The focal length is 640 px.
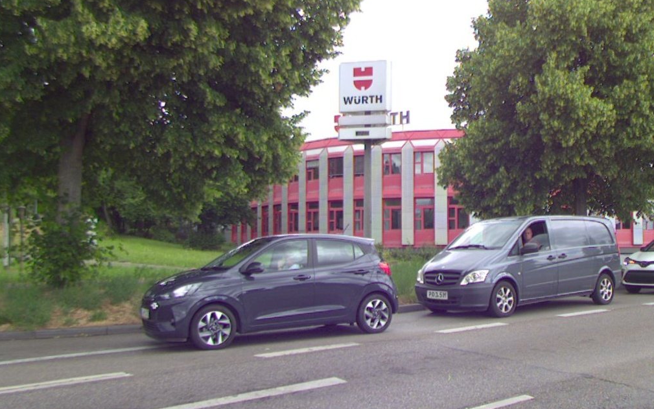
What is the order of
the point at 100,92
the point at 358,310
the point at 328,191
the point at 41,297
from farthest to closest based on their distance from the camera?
the point at 328,191 > the point at 41,297 > the point at 100,92 > the point at 358,310

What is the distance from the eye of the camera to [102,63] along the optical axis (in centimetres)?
956

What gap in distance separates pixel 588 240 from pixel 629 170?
6.90 metres

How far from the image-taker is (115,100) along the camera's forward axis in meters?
10.5

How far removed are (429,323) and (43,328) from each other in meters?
6.00

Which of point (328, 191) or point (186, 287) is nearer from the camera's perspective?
point (186, 287)

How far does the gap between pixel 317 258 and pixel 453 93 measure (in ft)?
43.8

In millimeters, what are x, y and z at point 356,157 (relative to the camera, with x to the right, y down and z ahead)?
(2088, -3052, 43984)

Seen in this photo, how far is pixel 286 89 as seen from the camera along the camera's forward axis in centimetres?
1204

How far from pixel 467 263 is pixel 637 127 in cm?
802

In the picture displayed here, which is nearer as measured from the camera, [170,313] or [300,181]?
[170,313]

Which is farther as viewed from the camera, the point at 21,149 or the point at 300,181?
the point at 300,181

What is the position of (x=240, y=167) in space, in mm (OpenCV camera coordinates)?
(-1699, -706, 13196)

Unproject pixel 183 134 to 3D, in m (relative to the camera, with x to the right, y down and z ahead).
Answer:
(-2.49, -1.18, 11.68)

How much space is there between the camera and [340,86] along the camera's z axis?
27.6 meters

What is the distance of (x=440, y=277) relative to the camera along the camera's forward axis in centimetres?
1150

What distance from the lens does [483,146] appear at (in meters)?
18.7

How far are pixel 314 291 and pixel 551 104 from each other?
9.89m

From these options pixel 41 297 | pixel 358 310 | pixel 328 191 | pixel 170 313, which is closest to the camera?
pixel 170 313

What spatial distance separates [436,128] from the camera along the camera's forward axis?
40.0 meters

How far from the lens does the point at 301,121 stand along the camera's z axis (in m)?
13.3

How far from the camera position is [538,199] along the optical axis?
18.7 meters

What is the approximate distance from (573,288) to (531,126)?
7.24 metres
